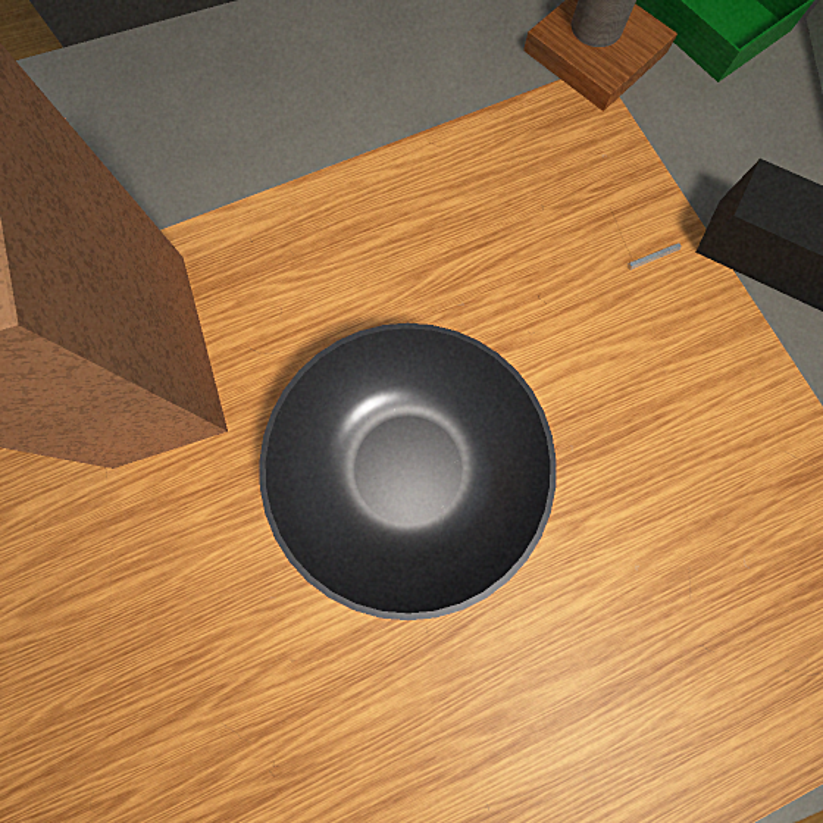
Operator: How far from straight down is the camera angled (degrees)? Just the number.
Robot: 13
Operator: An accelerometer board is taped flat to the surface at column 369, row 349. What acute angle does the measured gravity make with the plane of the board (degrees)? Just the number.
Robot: 31
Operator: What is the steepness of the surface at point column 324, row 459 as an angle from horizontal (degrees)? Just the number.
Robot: 34
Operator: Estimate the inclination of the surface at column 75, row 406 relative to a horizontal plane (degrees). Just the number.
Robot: 90
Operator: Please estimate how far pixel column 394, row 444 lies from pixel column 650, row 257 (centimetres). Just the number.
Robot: 19.4
